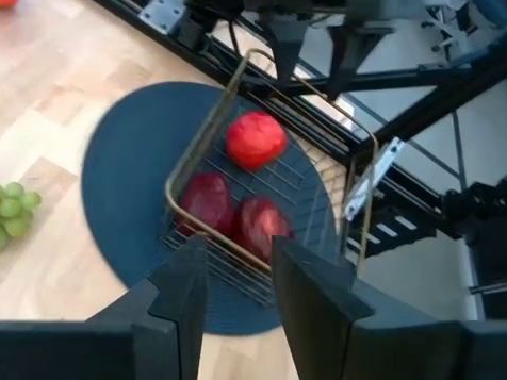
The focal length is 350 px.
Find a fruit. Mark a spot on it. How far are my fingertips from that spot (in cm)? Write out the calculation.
Where the fingertips would meet: at (238, 252), depth ≈ 11.0 cm
Fruit: at (257, 135), depth ≈ 45.8 cm
Ahead = object depth − fingertip depth = 45.8 − 11.0 = 34.8 cm
Right of the fingertips ≈ 5.7 cm
Down from the fingertips ≈ -9.3 cm
Distance = √(ahead² + right² + down²) = √(34.8² + 5.7² + (-9.3)²) = 36.5 cm
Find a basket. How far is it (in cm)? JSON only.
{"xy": [308, 199], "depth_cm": 54.3}
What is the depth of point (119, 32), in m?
0.530
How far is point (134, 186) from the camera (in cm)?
42.3
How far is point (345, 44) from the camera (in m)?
0.294
